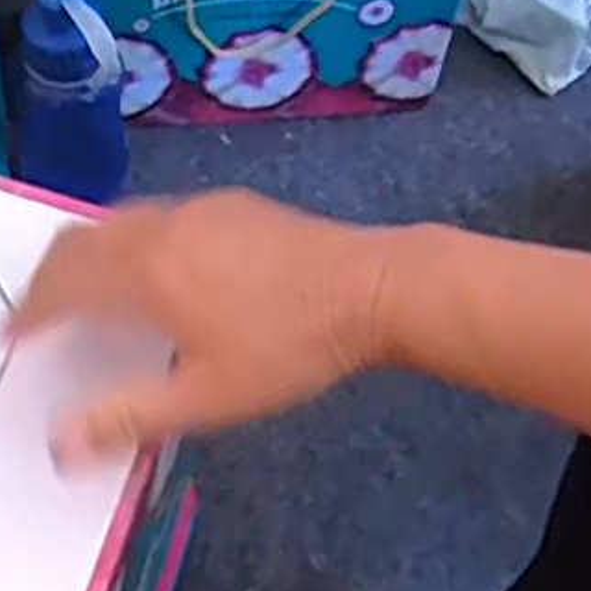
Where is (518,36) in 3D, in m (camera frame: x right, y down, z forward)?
(0.210, -0.244, 1.052)

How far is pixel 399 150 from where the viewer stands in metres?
1.003

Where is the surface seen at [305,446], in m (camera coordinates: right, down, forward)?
(0.007, 0.109, 0.830)

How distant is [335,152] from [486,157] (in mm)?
137

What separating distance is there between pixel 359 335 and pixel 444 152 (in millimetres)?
665

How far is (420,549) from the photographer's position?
2.609 feet

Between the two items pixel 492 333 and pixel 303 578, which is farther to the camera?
pixel 303 578

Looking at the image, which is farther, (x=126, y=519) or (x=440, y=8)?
(x=440, y=8)

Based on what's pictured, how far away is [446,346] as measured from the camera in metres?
0.360

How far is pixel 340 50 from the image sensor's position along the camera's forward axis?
945 mm

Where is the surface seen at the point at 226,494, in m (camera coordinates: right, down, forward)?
(-0.049, 0.138, 0.794)

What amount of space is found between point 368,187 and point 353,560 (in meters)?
0.332

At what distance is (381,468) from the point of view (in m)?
0.830

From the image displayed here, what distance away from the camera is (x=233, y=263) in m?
0.381

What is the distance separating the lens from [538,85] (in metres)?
1.060

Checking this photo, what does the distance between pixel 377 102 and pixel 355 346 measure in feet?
2.191

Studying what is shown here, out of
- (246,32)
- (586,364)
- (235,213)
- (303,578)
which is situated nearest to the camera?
(586,364)

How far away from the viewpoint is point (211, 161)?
973mm

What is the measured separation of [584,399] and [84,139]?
0.597m

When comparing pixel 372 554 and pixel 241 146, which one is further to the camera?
pixel 241 146

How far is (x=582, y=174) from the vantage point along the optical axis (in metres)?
1.000

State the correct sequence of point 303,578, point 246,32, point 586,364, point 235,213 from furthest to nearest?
1. point 246,32
2. point 303,578
3. point 235,213
4. point 586,364

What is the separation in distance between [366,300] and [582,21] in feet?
2.471
